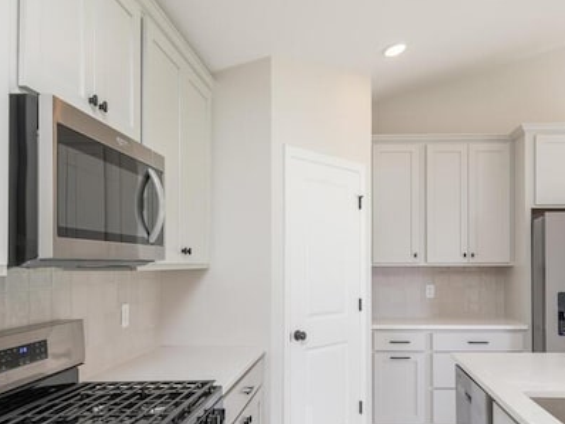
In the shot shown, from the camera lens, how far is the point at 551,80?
4.29 meters

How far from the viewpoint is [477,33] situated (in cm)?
344

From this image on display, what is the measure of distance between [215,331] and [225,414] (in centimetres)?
105

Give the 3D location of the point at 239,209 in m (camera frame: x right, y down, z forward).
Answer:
(-0.24, -0.01, 2.98)

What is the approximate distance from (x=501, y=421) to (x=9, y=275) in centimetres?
177

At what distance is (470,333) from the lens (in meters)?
3.56

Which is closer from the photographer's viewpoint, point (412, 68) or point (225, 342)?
point (225, 342)

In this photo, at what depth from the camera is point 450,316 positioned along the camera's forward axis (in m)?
4.10

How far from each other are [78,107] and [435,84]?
11.7ft

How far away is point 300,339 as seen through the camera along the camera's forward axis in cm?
290

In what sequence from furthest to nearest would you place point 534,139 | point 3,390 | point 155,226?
point 534,139 → point 155,226 → point 3,390

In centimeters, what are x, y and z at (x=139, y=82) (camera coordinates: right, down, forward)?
(-55, -50, 208)

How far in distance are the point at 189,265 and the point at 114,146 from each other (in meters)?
1.08

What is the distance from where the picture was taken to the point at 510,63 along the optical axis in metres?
4.35

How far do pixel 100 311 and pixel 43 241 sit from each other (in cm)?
111

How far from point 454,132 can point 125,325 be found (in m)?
3.25

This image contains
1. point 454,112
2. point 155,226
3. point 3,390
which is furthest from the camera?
point 454,112

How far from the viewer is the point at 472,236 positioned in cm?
388

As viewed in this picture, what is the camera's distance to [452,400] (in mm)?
3529

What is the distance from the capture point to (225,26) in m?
2.65

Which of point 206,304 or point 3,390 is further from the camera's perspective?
point 206,304

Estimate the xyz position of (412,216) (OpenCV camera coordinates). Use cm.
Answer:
(109, 4, 399)

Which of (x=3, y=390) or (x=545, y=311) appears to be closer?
(x=3, y=390)
